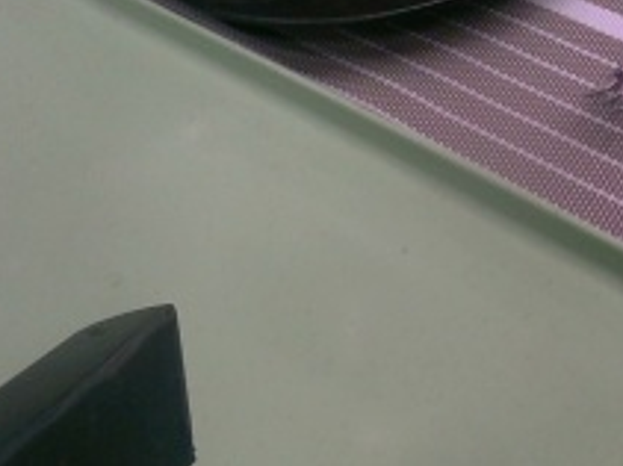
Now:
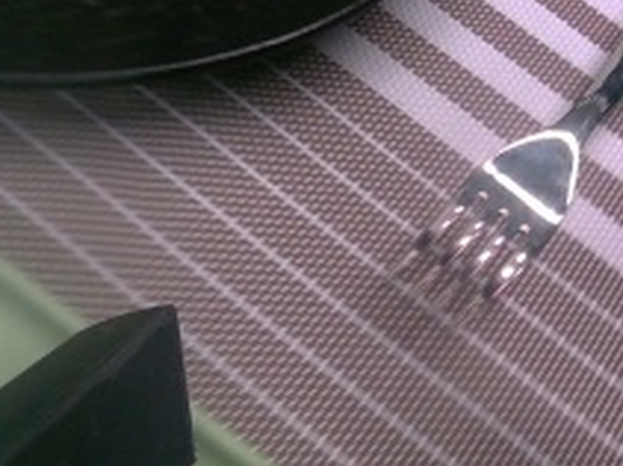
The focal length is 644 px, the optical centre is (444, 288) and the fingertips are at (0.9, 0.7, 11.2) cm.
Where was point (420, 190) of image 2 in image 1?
[598, 64]
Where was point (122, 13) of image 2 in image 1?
out of view
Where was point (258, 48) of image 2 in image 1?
out of view
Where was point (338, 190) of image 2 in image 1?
[544, 71]
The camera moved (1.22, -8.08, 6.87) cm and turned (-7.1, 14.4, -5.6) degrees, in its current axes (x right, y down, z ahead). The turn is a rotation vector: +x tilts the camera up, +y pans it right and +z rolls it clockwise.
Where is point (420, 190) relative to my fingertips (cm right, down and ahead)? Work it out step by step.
Match in image 1: (598, 64)
Lens distortion: small
With the camera's turn undone = (598, 64) rotated by (7.1, -14.4, 5.6) degrees = (462, -12)
Disparity in y = -12 − 190 = -202 px
Pixels from centre = -12 − 288 = -300 px
Depth = (focal length × move down − pixels from centre × move ahead) ÷ disparity = (644 × (-8.08) − (-300) × 6.87) ÷ (-202) = (-5203.52 − (-2061)) ÷ (-202) = -3142.52 ÷ (-202) = 15.6 cm
Right of the camera = (x − centre x) × depth ÷ focal length = (420 − 444) × 15.6 ÷ 644 = -0.6 cm
Down from the camera = (y − centre y) × depth ÷ focal length = (190 − 288) × 15.6 ÷ 644 = -2.4 cm
Offset = (right, down, depth) − fingertips = (-0.6, -2.4, 15.6) − (0.9, 0.7, 11.2) = (-1.5, -3.1, 4.4) cm
Between the fingers? no
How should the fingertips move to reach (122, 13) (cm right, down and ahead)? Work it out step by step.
Match in image 1: out of view, so can't triangulate
Depth by eye ≈ 13.9 cm
Right of the camera = (x − centre x) × depth ÷ focal length = (122 − 444) × 13.9 ÷ 644 = -7.0 cm
Down from the camera = (y − centre y) × depth ÷ focal length = (13 − 288) × 13.9 ÷ 644 = -5.9 cm
Offset = (right, down, depth) − fingertips = (-7.0, -5.9, 13.9) − (0.9, 0.7, 11.2) = (-7.9, -6.6, 2.7) cm
Between the fingers? no
